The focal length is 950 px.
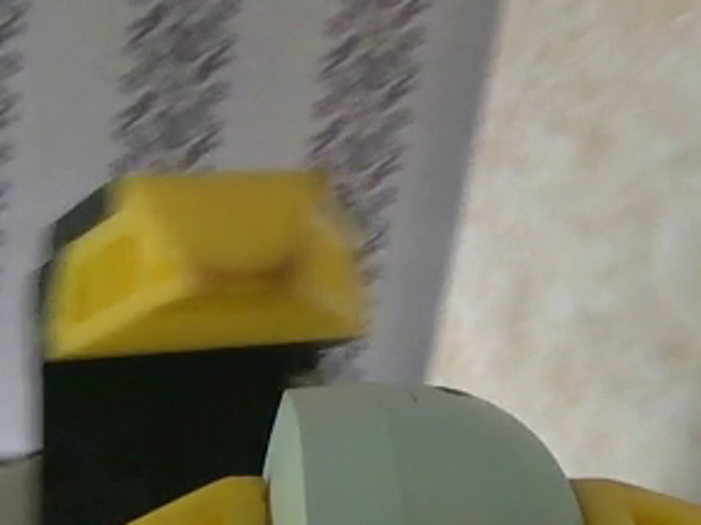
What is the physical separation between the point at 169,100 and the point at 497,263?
250 millimetres

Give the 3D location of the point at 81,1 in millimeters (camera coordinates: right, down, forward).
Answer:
(-176, -172, 621)

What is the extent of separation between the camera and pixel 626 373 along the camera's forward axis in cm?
44.7

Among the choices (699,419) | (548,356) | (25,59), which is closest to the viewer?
(699,419)

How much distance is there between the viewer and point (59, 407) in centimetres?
18.7

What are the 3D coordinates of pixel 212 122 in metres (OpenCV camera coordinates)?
(-0.095, -0.098, 0.664)

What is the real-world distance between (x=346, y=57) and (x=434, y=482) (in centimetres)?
61.4

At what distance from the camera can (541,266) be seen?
1.781 ft

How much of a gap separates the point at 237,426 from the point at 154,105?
498mm

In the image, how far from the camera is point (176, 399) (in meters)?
0.186

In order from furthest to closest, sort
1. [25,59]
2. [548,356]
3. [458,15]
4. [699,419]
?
1. [458,15]
2. [25,59]
3. [548,356]
4. [699,419]

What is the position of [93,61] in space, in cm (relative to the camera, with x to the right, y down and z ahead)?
(-17.1, -13.4, 63.5)

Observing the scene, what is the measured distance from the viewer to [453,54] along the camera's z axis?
0.682m

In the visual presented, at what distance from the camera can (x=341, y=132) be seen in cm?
68.5

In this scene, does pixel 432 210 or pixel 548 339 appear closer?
pixel 548 339

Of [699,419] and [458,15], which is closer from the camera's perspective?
[699,419]

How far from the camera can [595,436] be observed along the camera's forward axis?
47.4 cm

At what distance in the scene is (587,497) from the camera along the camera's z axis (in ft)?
0.287

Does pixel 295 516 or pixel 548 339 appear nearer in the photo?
pixel 295 516

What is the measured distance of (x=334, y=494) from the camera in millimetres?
76

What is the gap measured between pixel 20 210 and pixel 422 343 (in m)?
0.310

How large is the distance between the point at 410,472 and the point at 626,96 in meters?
0.421

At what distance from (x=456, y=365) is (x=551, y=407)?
0.473 ft
